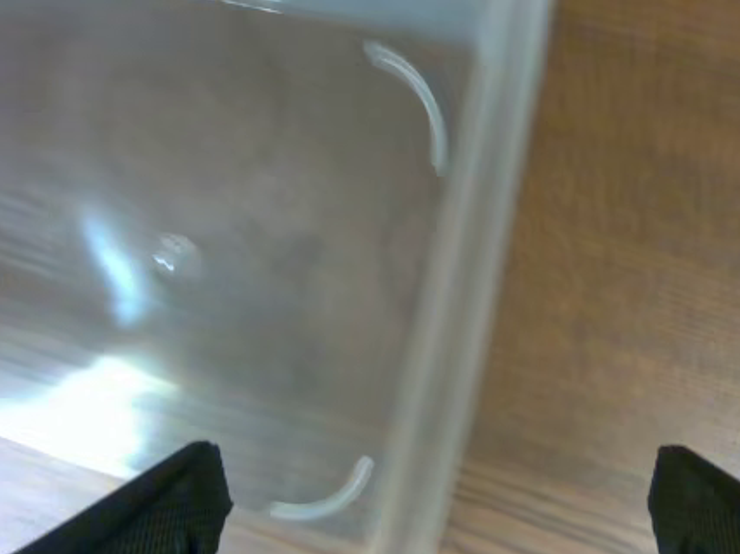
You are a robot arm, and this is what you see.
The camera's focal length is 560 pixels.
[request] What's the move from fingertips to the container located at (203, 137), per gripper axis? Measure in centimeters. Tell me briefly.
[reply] Move 7.0 centimeters left, 3.5 centimeters up and 10.0 centimeters forward.
